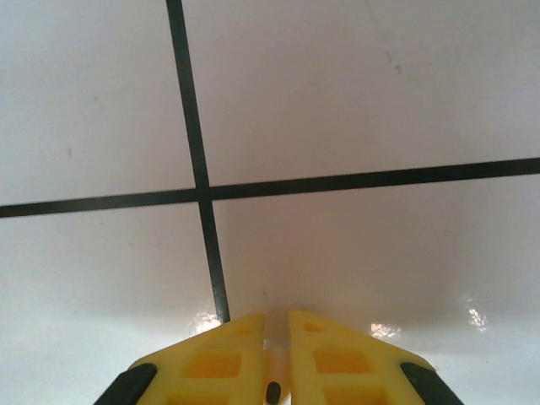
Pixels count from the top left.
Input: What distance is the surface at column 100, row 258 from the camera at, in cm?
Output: ~9.9 centimetres
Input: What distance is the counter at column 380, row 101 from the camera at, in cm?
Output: ~7.9 centimetres
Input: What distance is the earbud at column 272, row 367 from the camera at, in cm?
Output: ~9.3 centimetres
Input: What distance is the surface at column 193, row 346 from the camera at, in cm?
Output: ~7.1 centimetres
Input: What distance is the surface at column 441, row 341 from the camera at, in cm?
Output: ~9.1 centimetres
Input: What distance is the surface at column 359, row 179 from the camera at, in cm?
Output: ~8.4 centimetres
